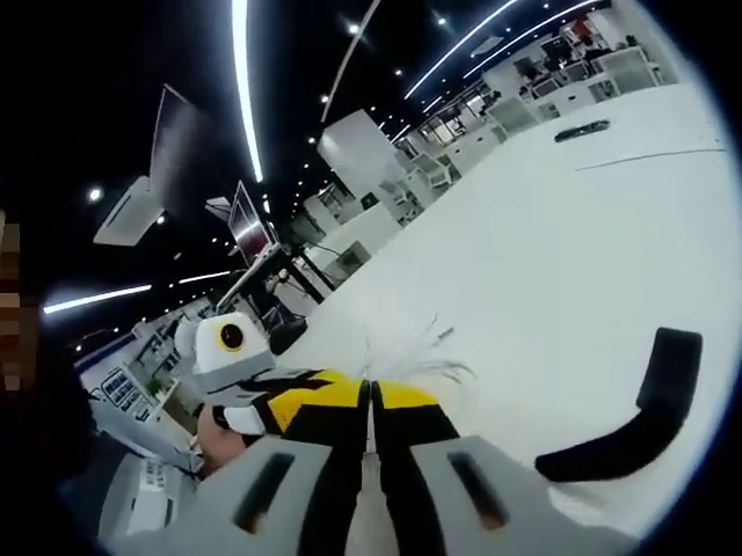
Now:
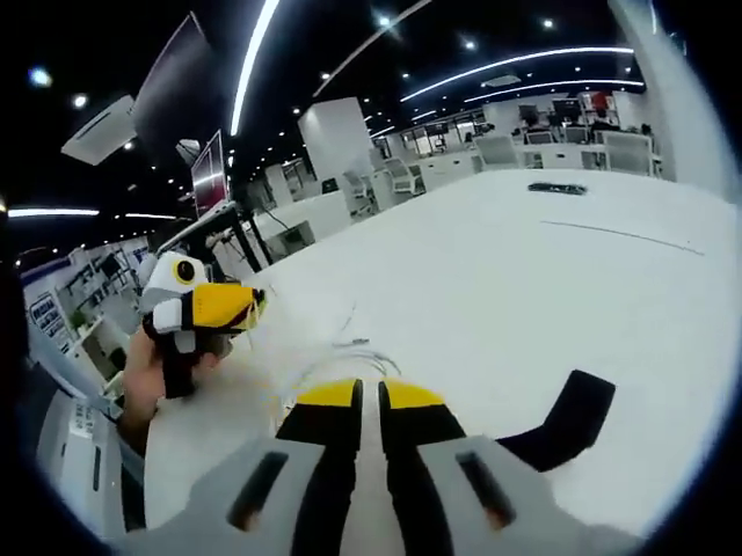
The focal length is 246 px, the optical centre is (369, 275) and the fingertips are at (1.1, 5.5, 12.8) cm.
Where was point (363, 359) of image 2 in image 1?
[435, 370]
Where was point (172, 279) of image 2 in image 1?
[218, 350]
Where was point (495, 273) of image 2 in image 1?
[551, 241]
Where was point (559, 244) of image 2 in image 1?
[603, 189]
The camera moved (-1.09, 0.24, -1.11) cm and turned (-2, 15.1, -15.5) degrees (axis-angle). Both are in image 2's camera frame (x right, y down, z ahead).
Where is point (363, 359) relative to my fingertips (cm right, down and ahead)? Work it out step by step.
In image 1: (435, 370)
Lens distortion: too large to triangulate
Depth by eye ≈ 18.4 cm
Right of the camera ≈ -0.5 cm
Down from the camera ≈ 6.6 cm
Offset = (right, down, depth) - fingertips = (-0.5, 6.6, 18.4) - (1.1, 5.5, 12.8) = (-1.6, 1.1, 5.6) cm
If I closed now, would that point be between the fingertips? no
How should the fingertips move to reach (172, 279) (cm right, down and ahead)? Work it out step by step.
In image 1: (218, 350)
Lens distortion: too large to triangulate
Depth by eye ≈ 18.2 cm
Right of the camera ≈ -19.3 cm
Down from the camera ≈ 0.4 cm
Offset = (right, down, depth) - fingertips = (-19.3, 0.4, 18.2) - (1.1, 5.5, 12.8) = (-20.4, -5.1, 5.4) cm
If I closed now, would that point be between the fingertips? no
